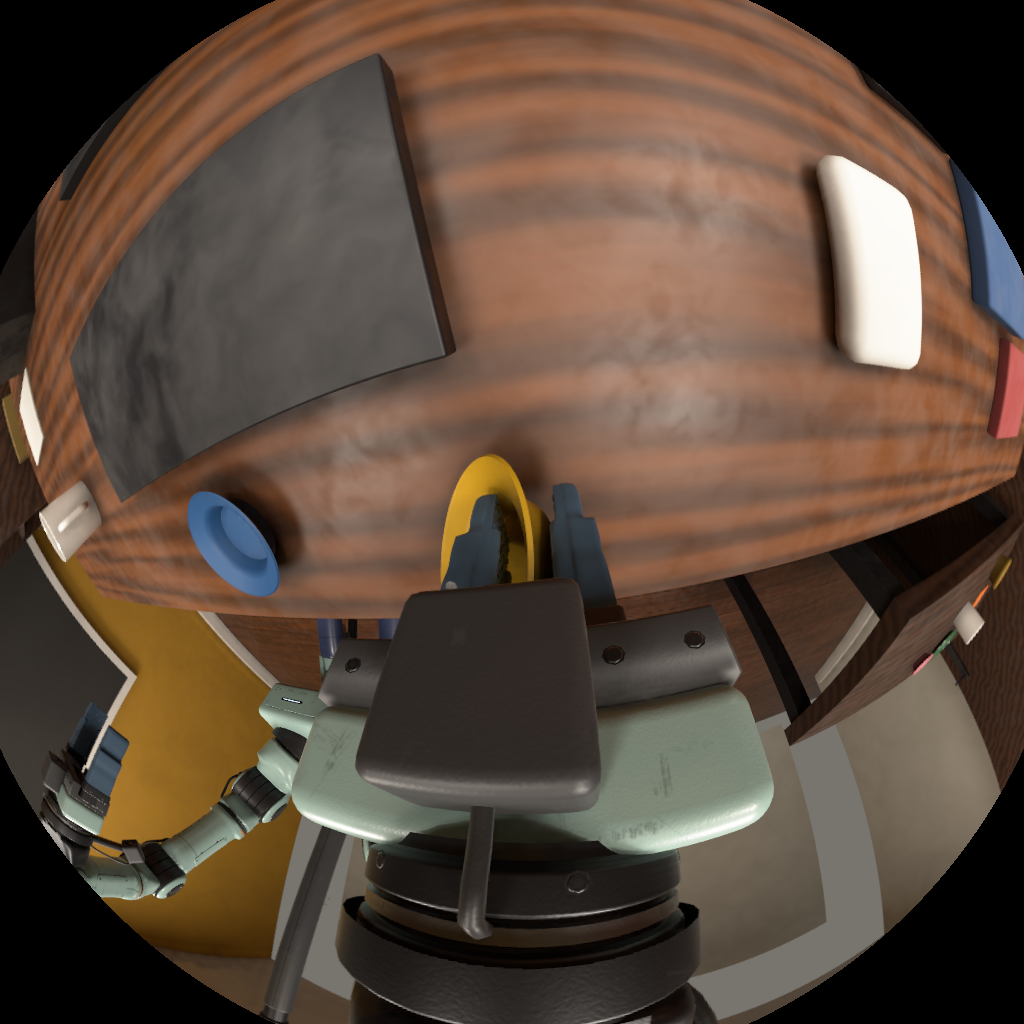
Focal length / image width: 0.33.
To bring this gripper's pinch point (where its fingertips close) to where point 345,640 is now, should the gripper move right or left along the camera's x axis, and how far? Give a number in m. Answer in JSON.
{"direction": "left", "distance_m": 0.053}

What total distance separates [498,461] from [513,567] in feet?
0.178

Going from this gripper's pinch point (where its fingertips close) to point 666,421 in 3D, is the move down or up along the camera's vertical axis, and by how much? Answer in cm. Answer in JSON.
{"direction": "up", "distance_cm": 4.9}

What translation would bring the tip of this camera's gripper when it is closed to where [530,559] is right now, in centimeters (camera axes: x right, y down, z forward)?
(-0.2, 1.4, -5.2)

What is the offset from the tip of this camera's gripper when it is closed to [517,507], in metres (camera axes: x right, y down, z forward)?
(-0.006, -0.003, -0.031)

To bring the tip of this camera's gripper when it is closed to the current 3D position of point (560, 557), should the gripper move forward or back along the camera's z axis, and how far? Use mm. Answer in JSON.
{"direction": "back", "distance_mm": 50}

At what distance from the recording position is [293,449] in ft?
0.586

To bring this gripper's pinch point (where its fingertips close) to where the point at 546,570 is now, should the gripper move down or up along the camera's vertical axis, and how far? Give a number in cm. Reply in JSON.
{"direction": "down", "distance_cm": 2.1}

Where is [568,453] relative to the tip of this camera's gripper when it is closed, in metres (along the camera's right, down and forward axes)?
(0.021, -0.032, 0.017)

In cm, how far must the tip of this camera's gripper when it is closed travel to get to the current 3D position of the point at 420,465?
6.9

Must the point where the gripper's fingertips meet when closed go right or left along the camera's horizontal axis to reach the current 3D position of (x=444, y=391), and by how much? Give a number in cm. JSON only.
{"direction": "left", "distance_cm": 4.2}

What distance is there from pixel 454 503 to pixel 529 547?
0.086 metres

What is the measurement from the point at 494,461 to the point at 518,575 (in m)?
0.054

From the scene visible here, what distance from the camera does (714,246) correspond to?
4.26 inches

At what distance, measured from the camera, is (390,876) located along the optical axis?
28mm

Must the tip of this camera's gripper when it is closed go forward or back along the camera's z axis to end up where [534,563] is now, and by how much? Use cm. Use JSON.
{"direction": "back", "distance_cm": 5.0}

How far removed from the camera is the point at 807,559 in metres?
1.209

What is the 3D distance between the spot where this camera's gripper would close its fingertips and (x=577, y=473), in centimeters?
4.2

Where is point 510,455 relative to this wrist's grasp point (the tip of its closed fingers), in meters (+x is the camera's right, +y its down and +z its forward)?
(-0.009, -0.031, 0.019)

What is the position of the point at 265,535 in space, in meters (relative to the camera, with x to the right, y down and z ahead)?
(-0.179, 0.017, 0.202)
